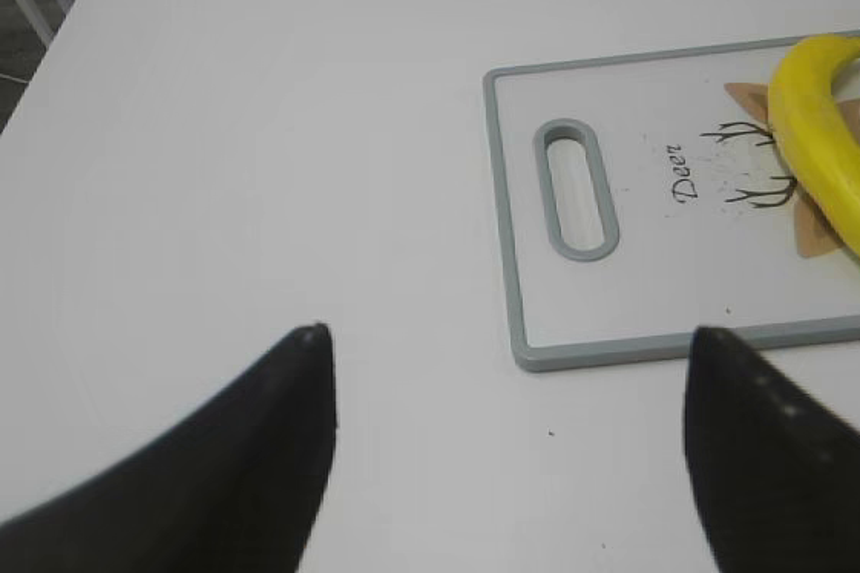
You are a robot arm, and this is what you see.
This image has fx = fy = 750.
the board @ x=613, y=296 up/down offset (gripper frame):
0.124 m down.
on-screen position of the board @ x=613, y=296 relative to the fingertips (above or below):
Above.
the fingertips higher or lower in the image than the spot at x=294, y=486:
Higher.
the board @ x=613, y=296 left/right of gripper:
Right.
